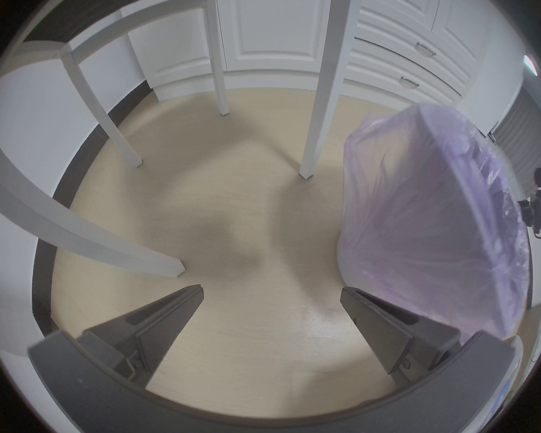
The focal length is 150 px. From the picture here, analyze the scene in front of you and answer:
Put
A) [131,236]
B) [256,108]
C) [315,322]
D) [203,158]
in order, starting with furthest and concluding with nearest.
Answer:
[256,108]
[203,158]
[131,236]
[315,322]

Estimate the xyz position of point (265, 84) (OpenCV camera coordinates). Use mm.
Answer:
(-23, -570, 530)

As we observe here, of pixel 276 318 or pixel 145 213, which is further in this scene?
pixel 145 213

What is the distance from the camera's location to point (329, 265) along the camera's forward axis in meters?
0.259

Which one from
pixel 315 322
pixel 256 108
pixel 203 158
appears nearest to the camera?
pixel 315 322

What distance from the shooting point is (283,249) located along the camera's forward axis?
0.893ft

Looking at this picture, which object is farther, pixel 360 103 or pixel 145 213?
pixel 360 103

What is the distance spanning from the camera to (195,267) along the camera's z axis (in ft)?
0.841

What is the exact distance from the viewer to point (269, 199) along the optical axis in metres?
0.314

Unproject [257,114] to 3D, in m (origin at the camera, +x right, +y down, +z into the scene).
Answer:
(-0.044, -0.337, 0.447)

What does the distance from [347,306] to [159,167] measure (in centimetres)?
49.4

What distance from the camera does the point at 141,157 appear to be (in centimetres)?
38.1

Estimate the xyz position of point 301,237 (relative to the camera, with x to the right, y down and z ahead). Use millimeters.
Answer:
(58, 39, 281)

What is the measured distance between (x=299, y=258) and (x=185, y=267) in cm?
21.4

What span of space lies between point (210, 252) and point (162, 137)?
17.69 inches

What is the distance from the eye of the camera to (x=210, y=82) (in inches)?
19.94

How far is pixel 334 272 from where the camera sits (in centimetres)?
25.3

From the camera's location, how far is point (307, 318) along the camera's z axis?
221mm

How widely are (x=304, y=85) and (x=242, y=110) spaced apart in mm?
320

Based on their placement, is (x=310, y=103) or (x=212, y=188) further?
(x=310, y=103)

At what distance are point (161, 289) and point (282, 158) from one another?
1.272 ft

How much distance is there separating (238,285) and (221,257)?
0.198 feet

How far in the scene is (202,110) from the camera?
475 millimetres
